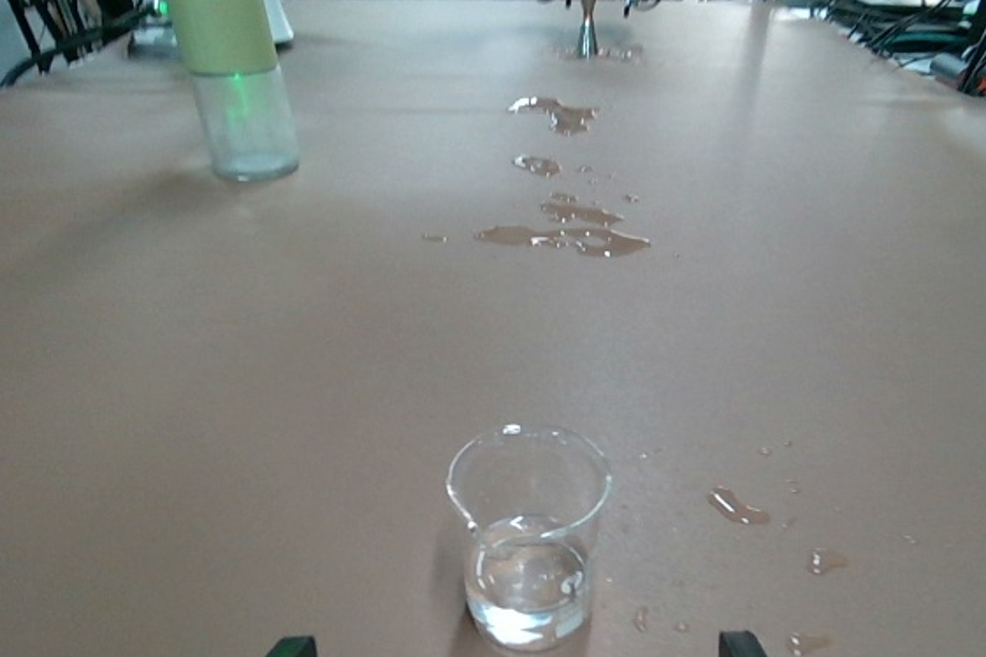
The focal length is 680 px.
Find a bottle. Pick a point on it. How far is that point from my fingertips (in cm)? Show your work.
Where the fingertips would meet: at (521, 642), depth ≈ 16.4 cm
Bottle: at (217, 9), depth ≈ 50.0 cm
Forward = object depth − fingertip depth = 50.0 − 16.4 = 33.6 cm
Right of the fingertips ≈ -24.9 cm
Down from the fingertips ≈ -34.6 cm
Total distance = √(forward² + right² + down²) = √(33.6² + (-24.9)² + (-34.6)²) = 54.3 cm
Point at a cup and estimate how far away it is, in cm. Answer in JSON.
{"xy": [529, 487], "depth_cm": 23.2}
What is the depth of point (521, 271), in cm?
44.9
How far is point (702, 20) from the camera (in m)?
1.403
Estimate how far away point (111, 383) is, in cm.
34.1
